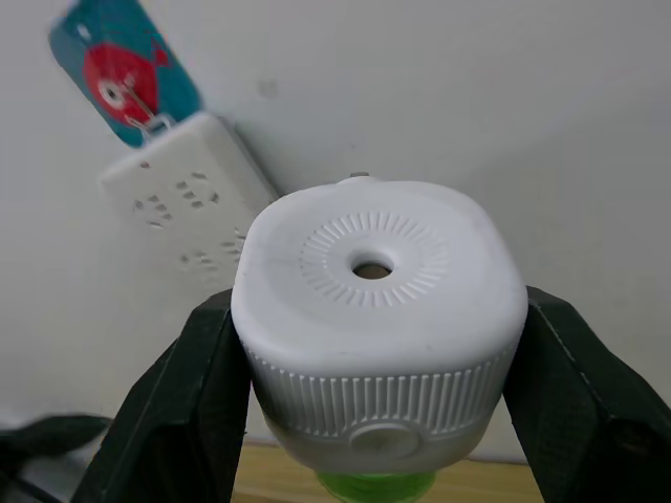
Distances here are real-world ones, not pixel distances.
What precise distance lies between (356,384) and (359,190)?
5.1 centimetres

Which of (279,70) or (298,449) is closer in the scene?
(298,449)

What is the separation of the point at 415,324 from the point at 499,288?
0.68 inches

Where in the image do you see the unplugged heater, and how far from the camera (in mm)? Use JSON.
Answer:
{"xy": [376, 314], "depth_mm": 71}

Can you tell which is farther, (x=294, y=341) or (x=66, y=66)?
(x=66, y=66)

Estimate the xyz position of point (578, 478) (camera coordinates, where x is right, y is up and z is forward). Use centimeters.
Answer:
(3.8, -3.5, 6.3)

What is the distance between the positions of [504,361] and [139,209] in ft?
0.785

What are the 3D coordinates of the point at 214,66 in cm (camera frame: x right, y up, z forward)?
(-6.6, 10.1, 21.7)

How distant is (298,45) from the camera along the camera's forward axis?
0.201 meters

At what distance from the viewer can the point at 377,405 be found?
0.069 metres

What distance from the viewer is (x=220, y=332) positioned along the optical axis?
73 millimetres

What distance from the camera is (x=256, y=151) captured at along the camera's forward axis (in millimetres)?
242

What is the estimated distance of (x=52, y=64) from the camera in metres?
0.236

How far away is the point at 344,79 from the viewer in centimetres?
20.6

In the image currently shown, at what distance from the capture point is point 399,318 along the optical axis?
70 millimetres

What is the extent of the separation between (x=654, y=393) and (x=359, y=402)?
0.149 feet

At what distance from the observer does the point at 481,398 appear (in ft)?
0.241
